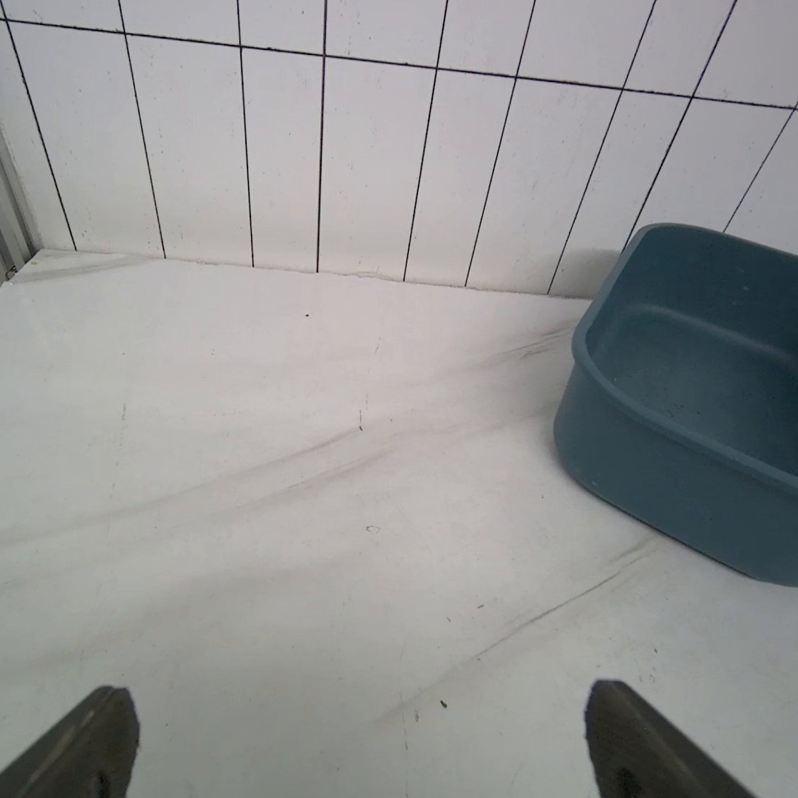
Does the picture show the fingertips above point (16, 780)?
Yes.
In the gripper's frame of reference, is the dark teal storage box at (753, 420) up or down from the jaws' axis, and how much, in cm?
Down by 4.7cm.
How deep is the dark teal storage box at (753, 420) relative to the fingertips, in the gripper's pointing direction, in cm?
21.4cm.
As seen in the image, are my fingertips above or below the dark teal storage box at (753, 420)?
Below.
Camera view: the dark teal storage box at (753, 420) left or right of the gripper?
Right.
